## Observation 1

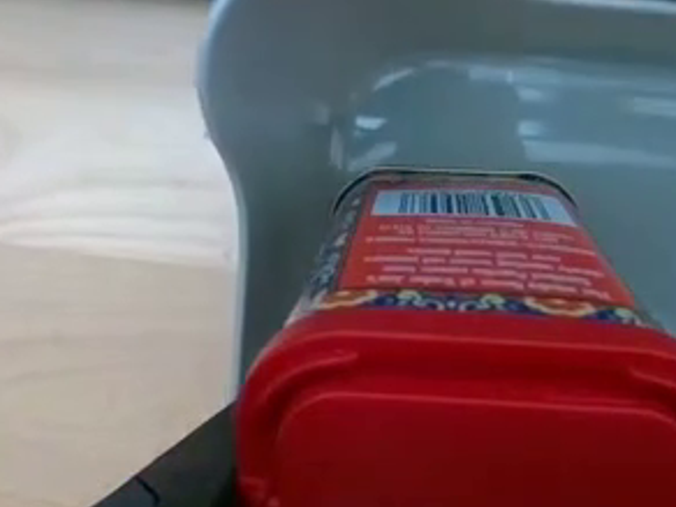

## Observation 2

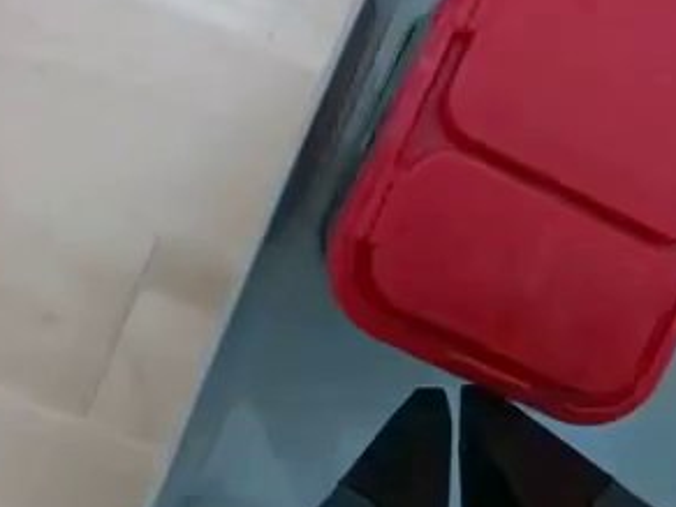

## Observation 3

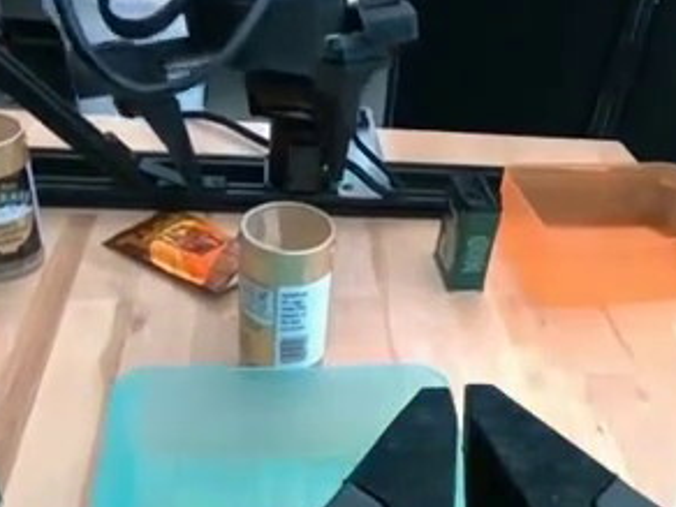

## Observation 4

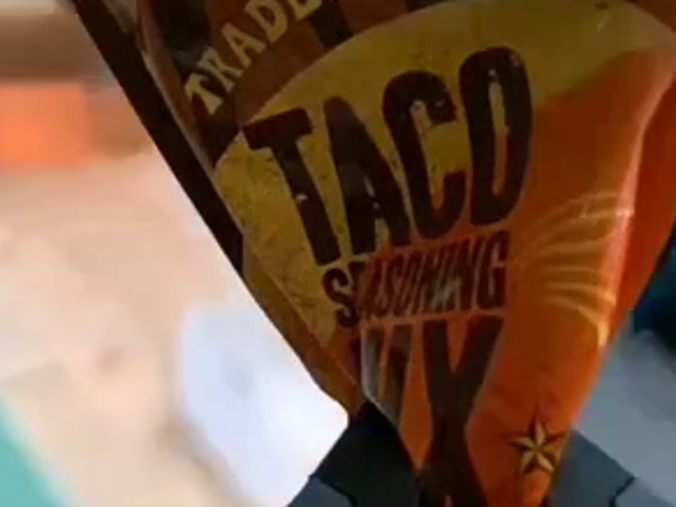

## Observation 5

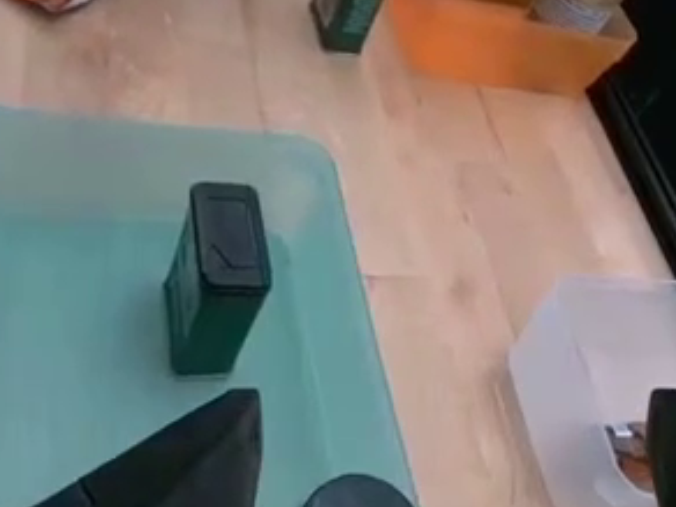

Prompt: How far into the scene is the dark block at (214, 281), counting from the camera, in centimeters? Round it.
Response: approx. 31 cm

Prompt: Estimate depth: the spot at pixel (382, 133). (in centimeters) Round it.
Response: approx. 53 cm

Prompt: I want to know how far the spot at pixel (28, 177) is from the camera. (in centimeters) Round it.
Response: approx. 38 cm

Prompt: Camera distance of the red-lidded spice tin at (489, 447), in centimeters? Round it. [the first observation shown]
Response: approx. 6 cm

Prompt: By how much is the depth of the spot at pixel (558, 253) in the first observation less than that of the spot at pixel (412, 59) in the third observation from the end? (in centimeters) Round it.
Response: 143 cm

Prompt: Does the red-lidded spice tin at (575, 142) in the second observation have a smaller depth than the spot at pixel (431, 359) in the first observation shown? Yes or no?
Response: no

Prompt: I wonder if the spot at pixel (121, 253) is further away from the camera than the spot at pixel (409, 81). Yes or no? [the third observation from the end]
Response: no

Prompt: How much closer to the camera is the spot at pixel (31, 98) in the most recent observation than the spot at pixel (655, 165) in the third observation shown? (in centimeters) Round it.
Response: 25 cm

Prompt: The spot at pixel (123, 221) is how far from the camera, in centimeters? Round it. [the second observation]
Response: approx. 17 cm

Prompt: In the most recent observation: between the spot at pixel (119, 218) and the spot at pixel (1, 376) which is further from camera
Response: the spot at pixel (119, 218)

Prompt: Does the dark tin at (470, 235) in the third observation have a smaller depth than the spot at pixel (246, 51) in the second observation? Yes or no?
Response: no

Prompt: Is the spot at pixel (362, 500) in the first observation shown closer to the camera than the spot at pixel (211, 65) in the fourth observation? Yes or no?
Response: yes

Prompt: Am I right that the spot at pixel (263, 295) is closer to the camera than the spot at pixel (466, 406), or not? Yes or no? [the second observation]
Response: no

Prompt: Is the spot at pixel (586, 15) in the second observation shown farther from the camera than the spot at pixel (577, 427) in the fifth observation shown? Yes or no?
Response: no

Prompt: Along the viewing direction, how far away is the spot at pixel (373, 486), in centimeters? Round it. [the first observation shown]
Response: approx. 7 cm

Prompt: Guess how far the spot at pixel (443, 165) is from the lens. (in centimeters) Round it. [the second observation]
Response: approx. 9 cm

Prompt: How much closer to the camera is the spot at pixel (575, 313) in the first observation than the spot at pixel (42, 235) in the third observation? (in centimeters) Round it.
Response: 56 cm

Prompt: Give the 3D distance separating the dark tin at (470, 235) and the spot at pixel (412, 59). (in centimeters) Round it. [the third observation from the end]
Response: approx. 101 cm

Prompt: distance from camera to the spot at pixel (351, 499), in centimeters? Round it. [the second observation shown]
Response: approx. 7 cm

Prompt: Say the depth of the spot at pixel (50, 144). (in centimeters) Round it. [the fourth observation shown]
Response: approx. 59 cm

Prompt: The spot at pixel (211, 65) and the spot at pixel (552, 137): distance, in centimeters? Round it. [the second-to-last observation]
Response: approx. 4 cm

